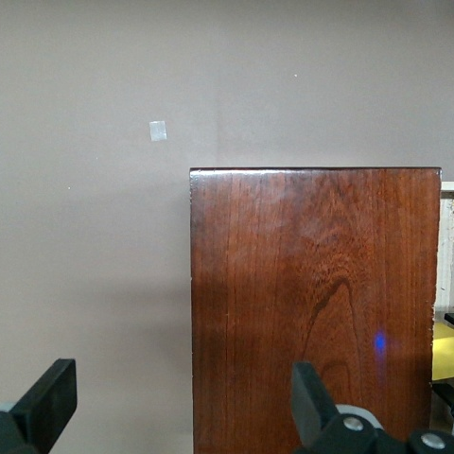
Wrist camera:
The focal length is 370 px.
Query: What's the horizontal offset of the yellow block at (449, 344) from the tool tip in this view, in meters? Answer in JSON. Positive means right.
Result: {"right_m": 0.293}
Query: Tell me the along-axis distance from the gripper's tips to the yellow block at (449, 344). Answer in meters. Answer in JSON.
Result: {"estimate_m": 0.254}
